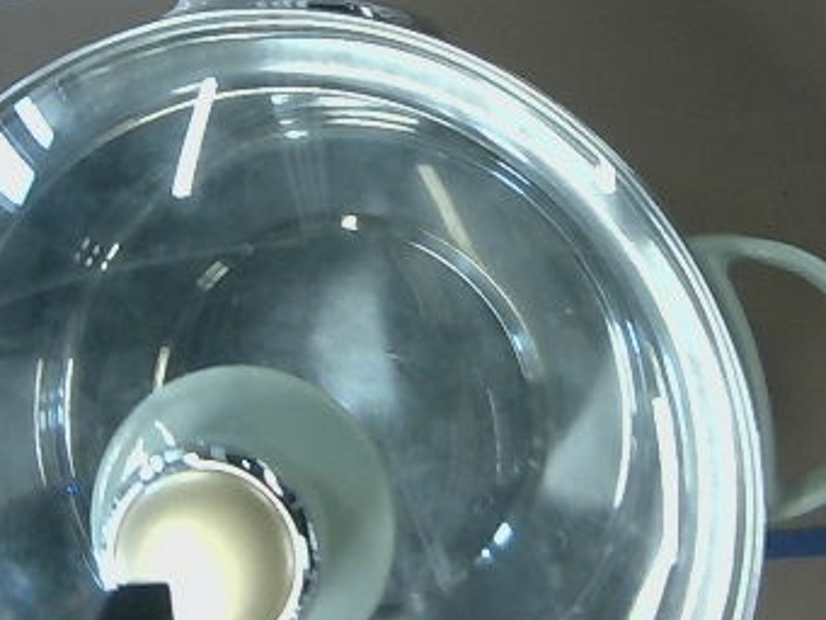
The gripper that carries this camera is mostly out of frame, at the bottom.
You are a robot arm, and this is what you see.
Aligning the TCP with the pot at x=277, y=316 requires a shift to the left.
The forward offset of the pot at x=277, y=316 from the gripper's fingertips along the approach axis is 19 centimeters.
